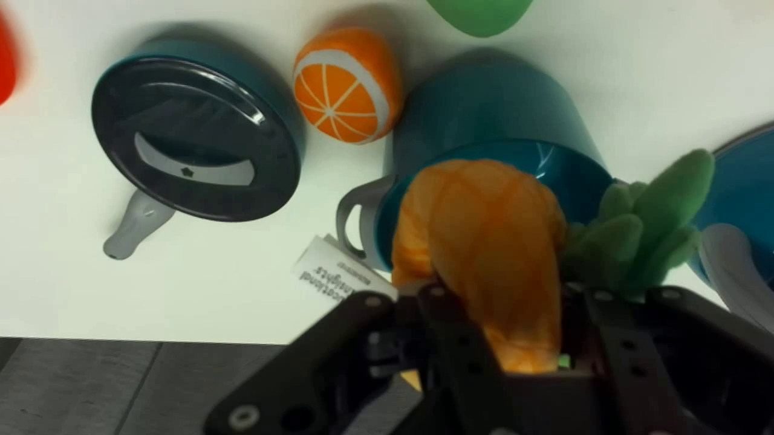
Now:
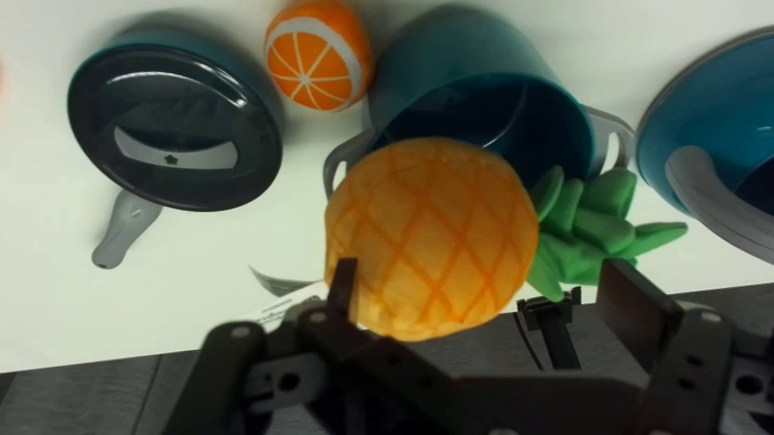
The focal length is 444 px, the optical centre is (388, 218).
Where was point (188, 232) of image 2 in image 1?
[199, 234]
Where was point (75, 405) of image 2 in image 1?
[77, 371]
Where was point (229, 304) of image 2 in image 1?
[232, 305]
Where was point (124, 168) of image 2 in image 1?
[139, 170]
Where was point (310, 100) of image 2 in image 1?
[333, 131]
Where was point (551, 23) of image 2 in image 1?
[596, 78]
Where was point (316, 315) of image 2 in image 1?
on the gripper
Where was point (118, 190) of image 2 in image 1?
[134, 189]
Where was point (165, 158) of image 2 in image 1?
[182, 170]
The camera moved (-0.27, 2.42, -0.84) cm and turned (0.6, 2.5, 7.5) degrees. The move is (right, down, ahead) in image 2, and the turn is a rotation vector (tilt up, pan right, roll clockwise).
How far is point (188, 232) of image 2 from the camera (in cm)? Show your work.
Match in image 1: (199, 234)
Lens distortion: small
Corrected for the turn = (199, 234) rotated by (-0.6, -2.5, -7.5) degrees = (180, 265)
Disparity in y = 265 - 232 = 33 px
Pixels from centre = 265 - 218 = 47 px
Depth = (focal length * move down - pixels from centre * move ahead) / disparity = (444 * 2.42 - 47 * (-0.84)) / 33 = (1074.48 - (-39.48)) / 33 = 1113.96 / 33 = 33.8 cm
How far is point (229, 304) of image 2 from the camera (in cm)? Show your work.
Match in image 1: (232, 305)
Lens distortion: small
Corrected for the turn = (232, 305) rotated by (-0.6, -2.5, -7.5) degrees = (223, 333)
Disparity in y = 333 - 304 = 29 px
Pixels from centre = 333 - 218 = 115 px
Depth = (focal length * move down - pixels from centre * move ahead) / disparity = (444 * 2.42 - 115 * (-0.84)) / 29 = (1074.48 - (-96.6)) / 29 = 1171.08 / 29 = 40.4 cm
